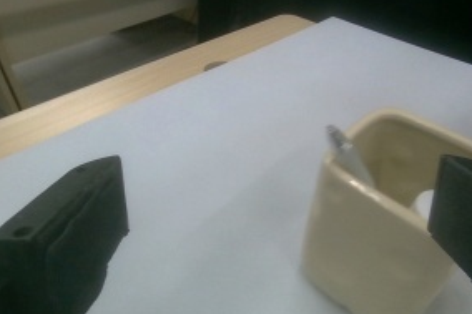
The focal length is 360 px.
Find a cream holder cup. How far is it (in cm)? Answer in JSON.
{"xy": [378, 264], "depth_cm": 18.7}
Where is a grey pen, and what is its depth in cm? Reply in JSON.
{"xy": [349, 160], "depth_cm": 18.0}
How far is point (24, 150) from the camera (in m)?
0.346
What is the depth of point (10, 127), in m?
0.408
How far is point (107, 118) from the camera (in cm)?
38.7
